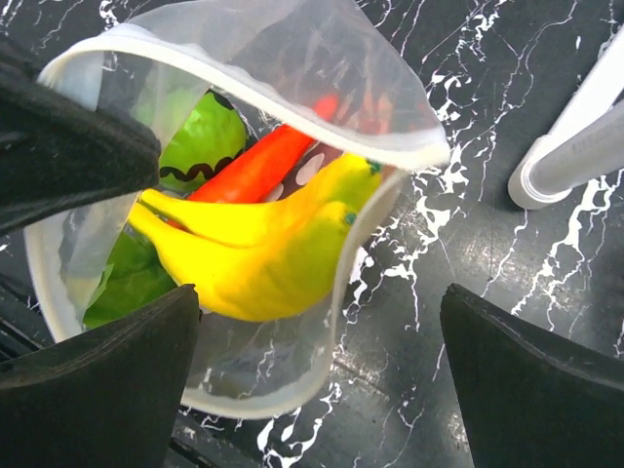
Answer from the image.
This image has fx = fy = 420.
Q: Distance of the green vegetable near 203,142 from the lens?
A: 29.1 cm or so.
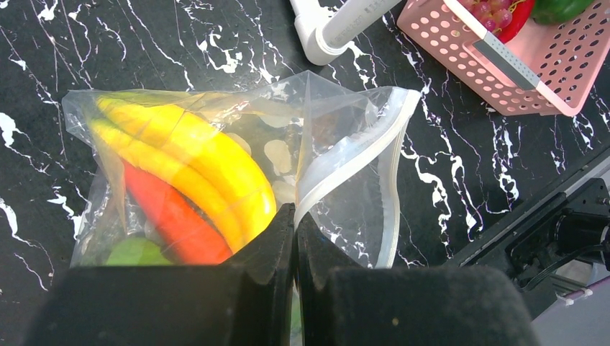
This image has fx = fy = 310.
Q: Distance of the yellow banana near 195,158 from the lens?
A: 23.1 cm or so.
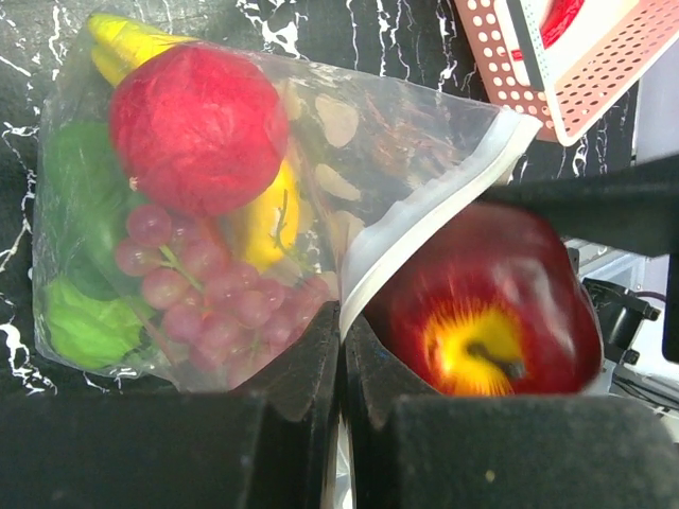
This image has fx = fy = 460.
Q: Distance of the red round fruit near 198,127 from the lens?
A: 18.8 cm or so.
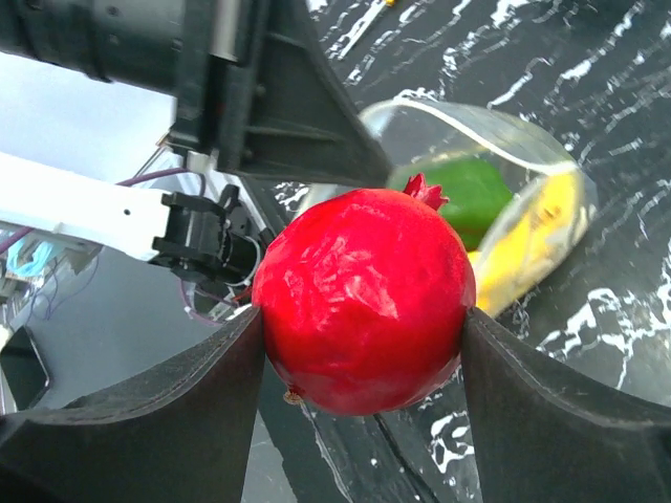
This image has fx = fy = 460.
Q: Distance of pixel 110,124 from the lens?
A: 72.0 cm or so.
